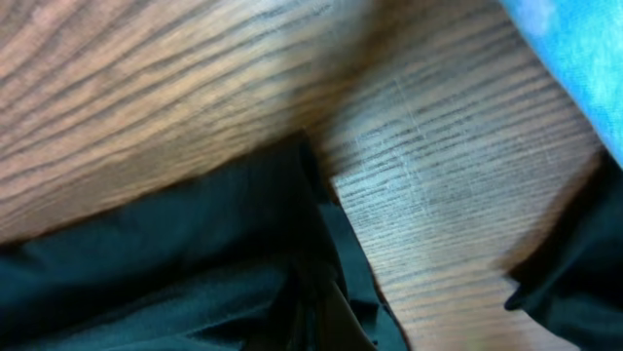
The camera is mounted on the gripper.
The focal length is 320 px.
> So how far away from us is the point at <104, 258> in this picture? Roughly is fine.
The distance between the camera and the point at <104, 258> comes out to 7 inches.
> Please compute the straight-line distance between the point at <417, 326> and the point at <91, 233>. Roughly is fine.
Going straight from the point at <417, 326> to the point at <91, 233> covers 7 inches.
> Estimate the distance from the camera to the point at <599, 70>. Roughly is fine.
In this image, the depth of the point at <599, 70> is roughly 3 inches.
